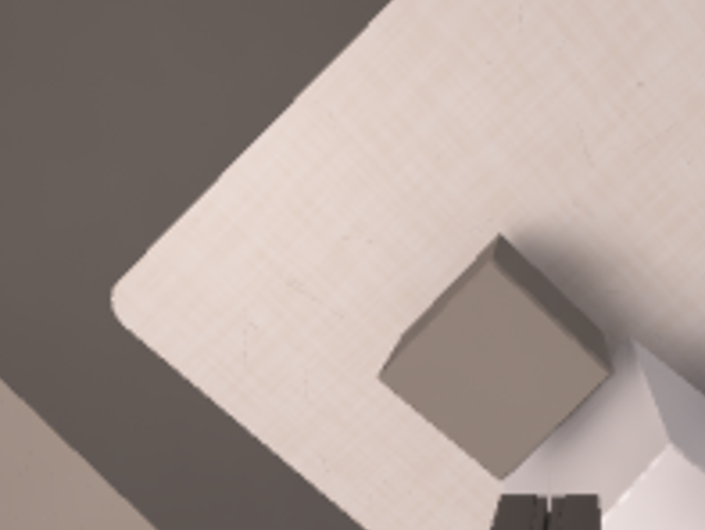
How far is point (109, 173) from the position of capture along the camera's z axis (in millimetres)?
283

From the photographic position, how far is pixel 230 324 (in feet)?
0.931

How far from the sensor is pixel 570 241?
25.4cm

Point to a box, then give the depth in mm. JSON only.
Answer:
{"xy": [660, 506], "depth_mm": 170}

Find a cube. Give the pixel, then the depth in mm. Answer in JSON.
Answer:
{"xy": [499, 359], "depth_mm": 220}

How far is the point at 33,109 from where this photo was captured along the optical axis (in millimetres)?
284

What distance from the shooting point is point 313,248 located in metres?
0.273

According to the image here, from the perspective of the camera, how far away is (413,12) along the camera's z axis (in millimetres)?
253
